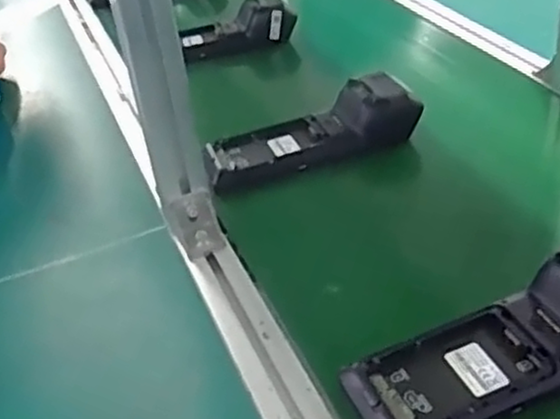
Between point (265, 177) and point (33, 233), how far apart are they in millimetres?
230

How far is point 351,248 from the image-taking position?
79.9cm

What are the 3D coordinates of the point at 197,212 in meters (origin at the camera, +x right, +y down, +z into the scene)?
(-0.073, 0.002, 0.637)

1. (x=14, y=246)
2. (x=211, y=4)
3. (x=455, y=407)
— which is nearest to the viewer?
(x=455, y=407)

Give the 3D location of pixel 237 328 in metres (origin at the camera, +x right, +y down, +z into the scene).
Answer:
(-0.032, 0.089, 0.550)

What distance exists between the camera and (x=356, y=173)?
751 millimetres

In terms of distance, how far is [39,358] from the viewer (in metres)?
0.521

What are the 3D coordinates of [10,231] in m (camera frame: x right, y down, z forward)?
(-0.261, 0.021, 0.709)

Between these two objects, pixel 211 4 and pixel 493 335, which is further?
pixel 211 4

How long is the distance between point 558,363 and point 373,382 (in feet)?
0.394

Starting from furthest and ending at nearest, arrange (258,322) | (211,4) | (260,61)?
(211,4) → (260,61) → (258,322)

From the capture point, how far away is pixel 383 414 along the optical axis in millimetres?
456

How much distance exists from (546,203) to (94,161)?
0.519m

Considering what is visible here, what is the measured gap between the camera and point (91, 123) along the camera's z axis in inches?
33.90

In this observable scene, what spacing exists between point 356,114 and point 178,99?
208 millimetres

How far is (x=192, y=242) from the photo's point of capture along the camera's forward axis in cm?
62.7

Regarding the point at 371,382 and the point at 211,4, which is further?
the point at 211,4

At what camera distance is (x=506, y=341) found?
0.493m

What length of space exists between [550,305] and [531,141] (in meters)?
0.366

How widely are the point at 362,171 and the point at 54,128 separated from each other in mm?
370

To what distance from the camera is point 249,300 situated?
0.569m

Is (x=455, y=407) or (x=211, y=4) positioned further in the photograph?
(x=211, y=4)

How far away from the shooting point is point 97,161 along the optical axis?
78.8cm
